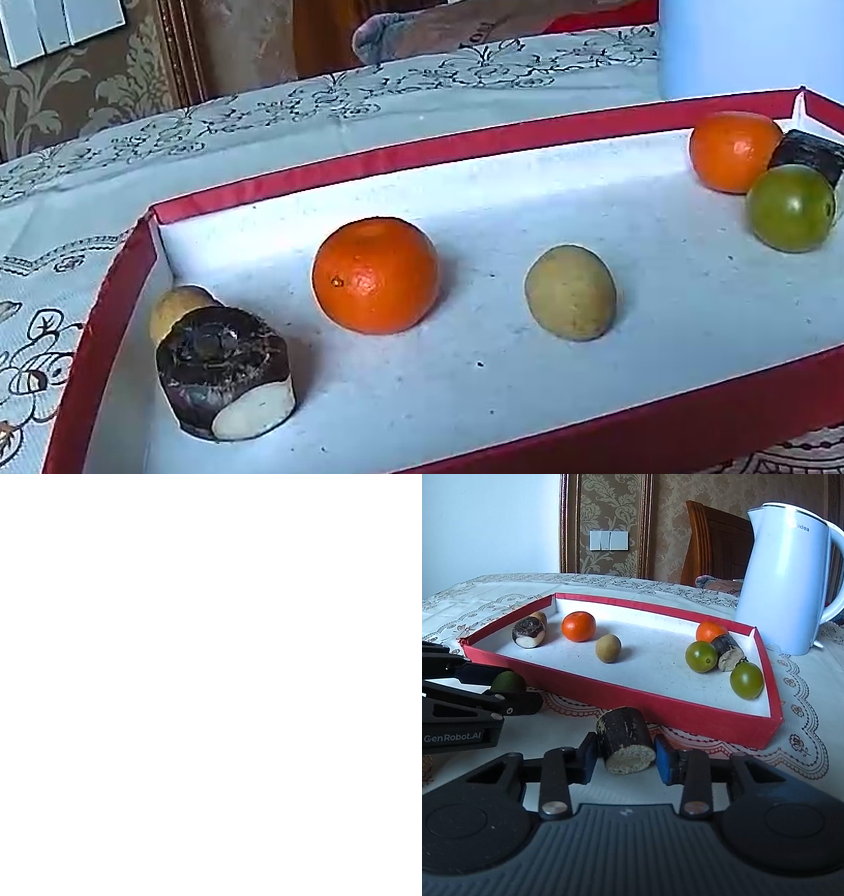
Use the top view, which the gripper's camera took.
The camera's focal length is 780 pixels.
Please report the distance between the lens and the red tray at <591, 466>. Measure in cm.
I'd say 17.5 centimeters.
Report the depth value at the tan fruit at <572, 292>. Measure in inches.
It's 9.3 inches away.
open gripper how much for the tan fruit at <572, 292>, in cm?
Best guess: 2.8 centimeters.
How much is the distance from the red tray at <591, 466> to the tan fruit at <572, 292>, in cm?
It's about 7.5 centimeters.
